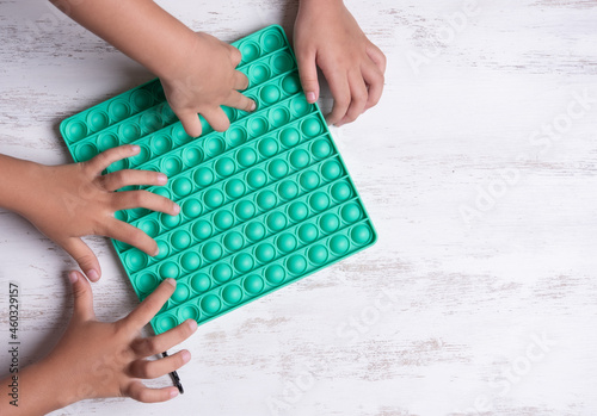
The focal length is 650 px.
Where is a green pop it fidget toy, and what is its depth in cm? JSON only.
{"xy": [232, 190], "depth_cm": 54.9}
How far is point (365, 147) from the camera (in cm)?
56.8
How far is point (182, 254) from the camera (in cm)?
54.9
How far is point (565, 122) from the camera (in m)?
0.57
